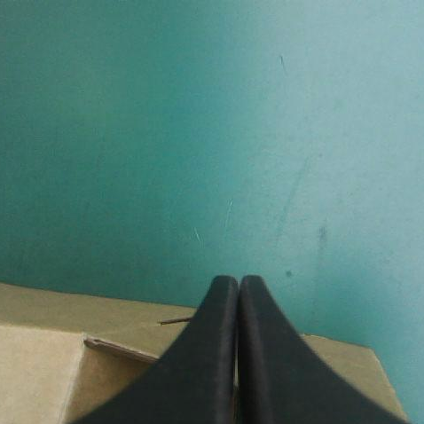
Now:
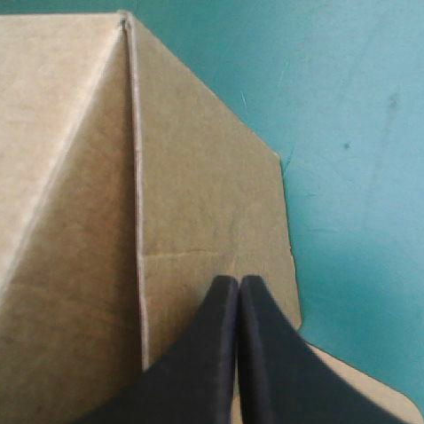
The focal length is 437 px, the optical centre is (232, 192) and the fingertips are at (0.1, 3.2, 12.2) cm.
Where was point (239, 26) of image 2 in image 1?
[188, 173]
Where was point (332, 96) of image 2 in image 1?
[272, 230]
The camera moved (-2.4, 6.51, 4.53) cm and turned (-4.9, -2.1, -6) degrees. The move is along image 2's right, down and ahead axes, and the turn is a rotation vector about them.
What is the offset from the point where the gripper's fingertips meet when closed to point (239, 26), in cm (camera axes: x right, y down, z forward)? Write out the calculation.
Match in image 1: (188, 173)
Lens distortion: small
With the camera's turn undone = (188, 173) rotated by (4.9, 2.1, 6) degrees = (208, 132)
Parallax in y = 132 - 26 = 106 px
Pixels from centre = 132 - 192 = -60 px
Depth = (focal length * move down - pixels from centre * move ahead) / parallax = (437 * 6.51 - (-60) * 4.53) / 106 = (2844.87 - (-271.8)) / 106 = 3116.67 / 106 = 29.4 cm
Right of the camera = (x - centre x) * depth / focal length = (239 - 232) * 29.4 / 437 = 0.5 cm
Down from the camera = (y - centre y) * depth / focal length = (26 - 192) * 29.4 / 437 = -11.2 cm
Offset = (right, down, depth) - fingertips = (0.5, -11.2, 29.4) - (0.1, 3.2, 12.2) = (0.4, -14.4, 17.2) cm
If I closed now, would that point be between the fingertips? no
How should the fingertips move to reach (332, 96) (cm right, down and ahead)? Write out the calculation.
Match in image 1: (272, 230)
Lens distortion: small
With the camera's turn undone = (272, 230) rotated by (4.9, 2.1, 6) degrees = (286, 197)
Parallax in y = 197 - 96 = 101 px
Pixels from centre = 197 - 192 = 5 px
Depth = (focal length * move down - pixels from centre * move ahead) / parallax = (437 * 6.51 - 5 * 4.53) / 101 = (2844.87 - 22.65) / 101 = 2822.22 / 101 = 27.9 cm
Right of the camera = (x - centre x) * depth / focal length = (332 - 232) * 27.9 / 437 = 6.4 cm
Down from the camera = (y - centre y) * depth / focal length = (96 - 192) * 27.9 / 437 = -6.1 cm
Offset = (right, down, depth) - fingertips = (6.4, -6.1, 27.9) - (0.1, 3.2, 12.2) = (6.3, -9.3, 15.7) cm
If I closed now, would that point be between the fingertips? no
